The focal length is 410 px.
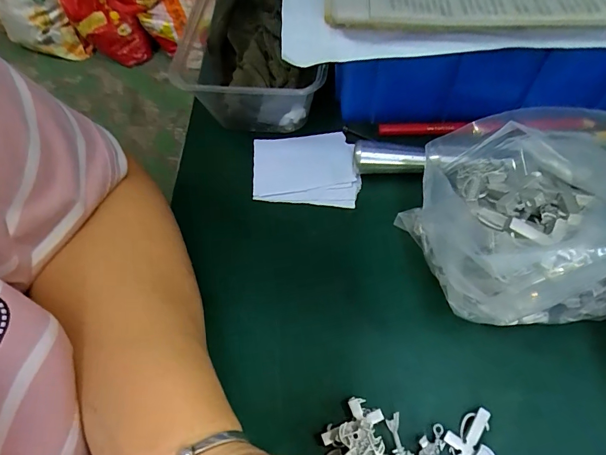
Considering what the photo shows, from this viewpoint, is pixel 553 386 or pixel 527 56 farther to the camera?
pixel 527 56

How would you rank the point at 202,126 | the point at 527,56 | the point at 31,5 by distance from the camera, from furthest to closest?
the point at 31,5, the point at 202,126, the point at 527,56

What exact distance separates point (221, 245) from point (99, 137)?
10.6 cm

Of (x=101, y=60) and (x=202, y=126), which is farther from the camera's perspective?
(x=101, y=60)

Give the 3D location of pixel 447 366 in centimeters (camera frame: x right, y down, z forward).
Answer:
(8.2, 7.9, 23.1)

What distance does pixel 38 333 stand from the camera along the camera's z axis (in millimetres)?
164

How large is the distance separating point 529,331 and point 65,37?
2350mm

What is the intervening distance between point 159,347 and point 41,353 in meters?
0.046

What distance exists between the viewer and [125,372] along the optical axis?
0.593ft

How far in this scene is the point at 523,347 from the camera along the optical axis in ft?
0.771

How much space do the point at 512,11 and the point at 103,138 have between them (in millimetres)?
247

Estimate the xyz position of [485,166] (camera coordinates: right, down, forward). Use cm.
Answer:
(10.1, -3.4, 22.4)

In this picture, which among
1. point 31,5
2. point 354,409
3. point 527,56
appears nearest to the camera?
point 354,409

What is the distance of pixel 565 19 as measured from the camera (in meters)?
0.223

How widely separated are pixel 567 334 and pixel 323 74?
0.714ft

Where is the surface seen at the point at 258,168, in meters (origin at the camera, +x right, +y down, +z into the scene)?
(-0.034, -0.046, 0.316)

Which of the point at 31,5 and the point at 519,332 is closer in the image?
the point at 519,332

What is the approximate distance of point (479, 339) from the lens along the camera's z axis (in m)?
0.236

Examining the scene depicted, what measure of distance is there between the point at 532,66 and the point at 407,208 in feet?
0.408

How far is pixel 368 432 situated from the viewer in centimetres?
21.1

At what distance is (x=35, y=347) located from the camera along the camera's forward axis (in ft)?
0.535

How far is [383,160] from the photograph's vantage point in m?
0.290

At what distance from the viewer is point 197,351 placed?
19.8 cm
